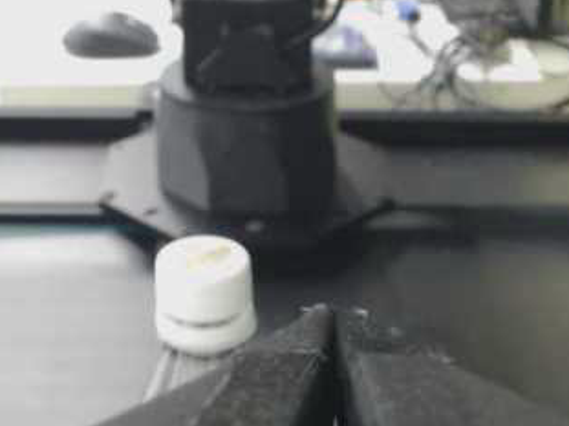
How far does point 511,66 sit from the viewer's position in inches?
48.25

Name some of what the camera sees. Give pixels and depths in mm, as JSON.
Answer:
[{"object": "cap", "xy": [202, 293], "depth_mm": 382}]

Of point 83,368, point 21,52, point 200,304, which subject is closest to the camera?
point 200,304

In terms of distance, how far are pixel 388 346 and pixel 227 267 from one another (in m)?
0.255

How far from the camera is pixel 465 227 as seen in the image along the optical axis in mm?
850

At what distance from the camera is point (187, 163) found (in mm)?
749

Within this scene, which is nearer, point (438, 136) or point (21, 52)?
point (438, 136)

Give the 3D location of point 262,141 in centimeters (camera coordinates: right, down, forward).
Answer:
(-1.3, -4.3, 72.2)

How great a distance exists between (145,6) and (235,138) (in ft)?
2.540

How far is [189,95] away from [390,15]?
0.695m

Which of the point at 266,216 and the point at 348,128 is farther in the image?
the point at 348,128

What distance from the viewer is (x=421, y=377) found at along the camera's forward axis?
0.388 ft

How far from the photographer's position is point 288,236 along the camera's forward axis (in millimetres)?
759

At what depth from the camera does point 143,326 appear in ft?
2.433

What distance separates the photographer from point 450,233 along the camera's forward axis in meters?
0.843

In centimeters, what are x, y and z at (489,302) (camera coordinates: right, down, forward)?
(13.1, 5.7, 75.3)

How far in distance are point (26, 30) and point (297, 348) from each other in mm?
1293

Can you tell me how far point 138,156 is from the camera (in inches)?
34.12
